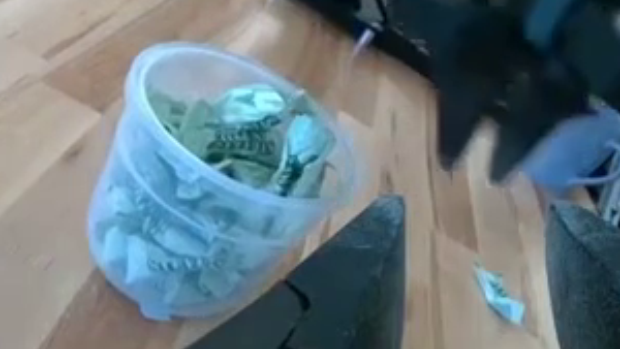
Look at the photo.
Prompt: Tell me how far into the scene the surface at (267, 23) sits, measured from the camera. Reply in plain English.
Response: The distance between the lens and the surface at (267, 23) is 622 mm.

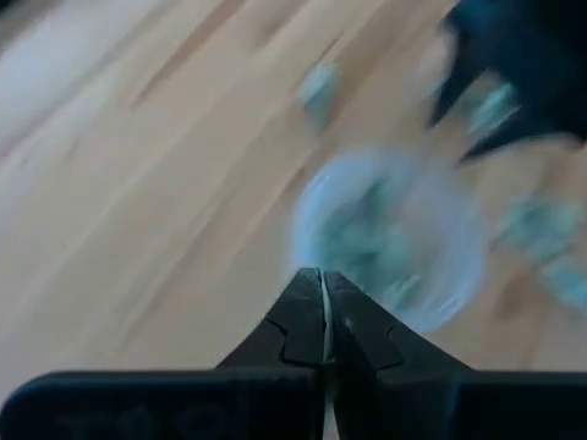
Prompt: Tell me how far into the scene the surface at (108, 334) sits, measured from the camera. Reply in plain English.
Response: The distance between the lens and the surface at (108, 334) is 261 mm.

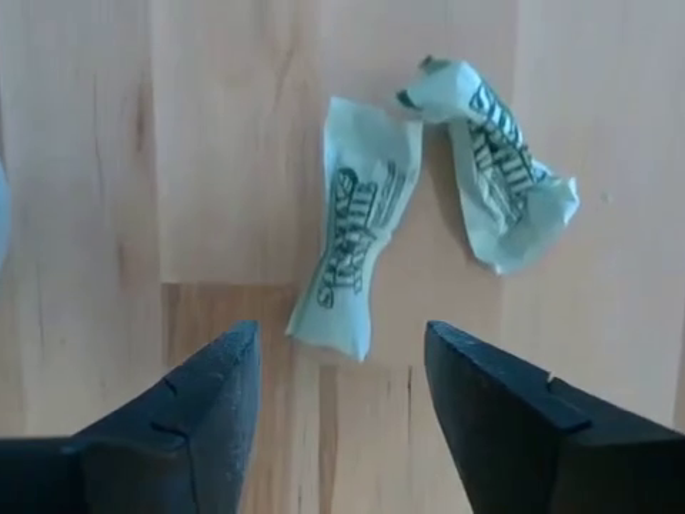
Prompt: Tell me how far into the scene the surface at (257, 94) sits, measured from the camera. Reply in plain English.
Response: The distance between the lens and the surface at (257, 94) is 118 mm.

